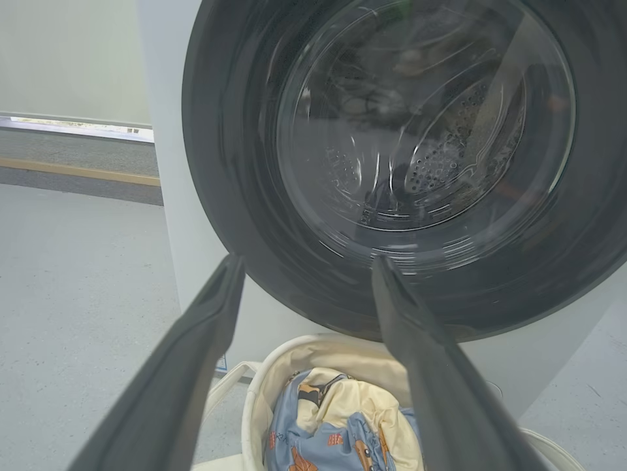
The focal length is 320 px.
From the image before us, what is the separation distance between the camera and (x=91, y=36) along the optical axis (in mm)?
1196

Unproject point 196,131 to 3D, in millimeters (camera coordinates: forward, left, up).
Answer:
(343, 126, 112)

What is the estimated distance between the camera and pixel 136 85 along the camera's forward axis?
4.123 ft

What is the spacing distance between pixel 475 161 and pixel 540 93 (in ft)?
0.298

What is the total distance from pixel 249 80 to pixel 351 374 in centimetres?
41.9

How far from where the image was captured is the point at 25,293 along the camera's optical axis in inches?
31.24

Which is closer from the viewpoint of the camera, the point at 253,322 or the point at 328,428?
the point at 328,428

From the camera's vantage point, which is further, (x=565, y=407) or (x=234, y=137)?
(x=565, y=407)

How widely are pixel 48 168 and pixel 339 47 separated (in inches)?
55.24

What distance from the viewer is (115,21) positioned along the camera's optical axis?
115.9cm

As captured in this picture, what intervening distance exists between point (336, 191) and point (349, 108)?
3.98 inches

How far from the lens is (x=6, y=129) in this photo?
4.424 ft

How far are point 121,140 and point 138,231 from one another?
0.481 metres

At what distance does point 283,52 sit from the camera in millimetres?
312

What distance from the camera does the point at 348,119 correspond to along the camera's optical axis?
1.194 ft

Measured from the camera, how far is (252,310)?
507 mm

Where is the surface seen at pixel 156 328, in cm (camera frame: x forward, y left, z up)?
(73.0, 35.5, -21.0)

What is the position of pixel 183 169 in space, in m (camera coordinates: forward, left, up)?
(0.402, 0.164, 0.082)

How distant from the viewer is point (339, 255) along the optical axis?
1.386 ft

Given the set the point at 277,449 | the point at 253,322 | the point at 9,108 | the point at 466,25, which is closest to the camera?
the point at 466,25

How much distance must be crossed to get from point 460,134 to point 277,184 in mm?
219

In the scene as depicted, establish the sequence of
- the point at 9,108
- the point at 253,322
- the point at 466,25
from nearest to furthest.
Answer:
the point at 466,25
the point at 253,322
the point at 9,108

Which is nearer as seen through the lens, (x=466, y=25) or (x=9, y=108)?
(x=466, y=25)
